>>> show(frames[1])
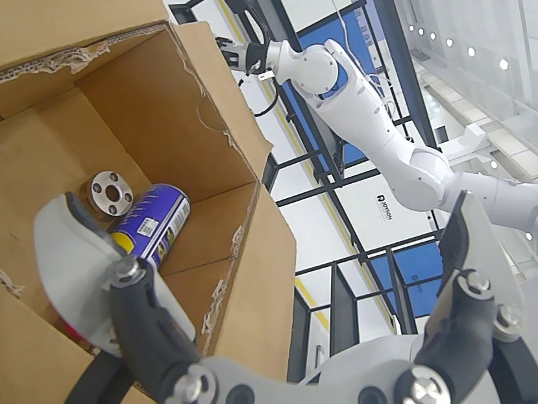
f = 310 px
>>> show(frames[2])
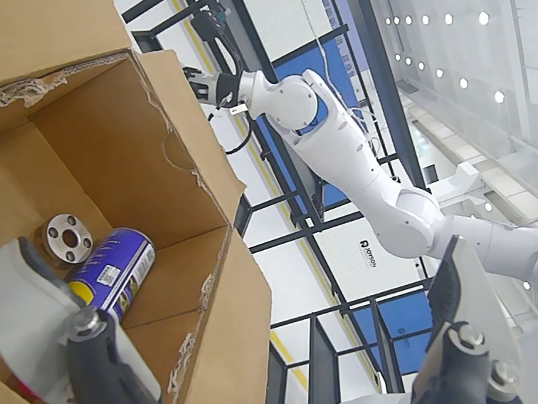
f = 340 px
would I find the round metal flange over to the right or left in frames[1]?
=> left
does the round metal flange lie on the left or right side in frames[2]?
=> left
